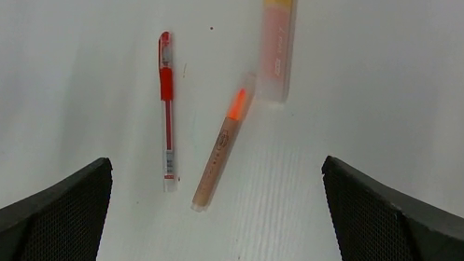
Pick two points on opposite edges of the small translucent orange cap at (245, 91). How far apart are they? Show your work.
True span: about 4.0 cm
Opposite edges: (233, 119), (253, 75)
Apparent span = sqrt((253 - 233)^2 + (119 - 75)^2) = 48 px
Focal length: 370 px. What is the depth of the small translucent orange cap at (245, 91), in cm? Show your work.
Depth = focal length * true span / apparent span = 370 * 4.0 / 48 = 30.8 cm
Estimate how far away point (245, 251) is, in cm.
27.8
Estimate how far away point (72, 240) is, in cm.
10.9
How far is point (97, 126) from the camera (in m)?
0.369
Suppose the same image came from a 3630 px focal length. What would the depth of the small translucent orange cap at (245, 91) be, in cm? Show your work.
Depth = focal length * true span / apparent span = 3630 * 4.0 / 48 = 302.5 cm
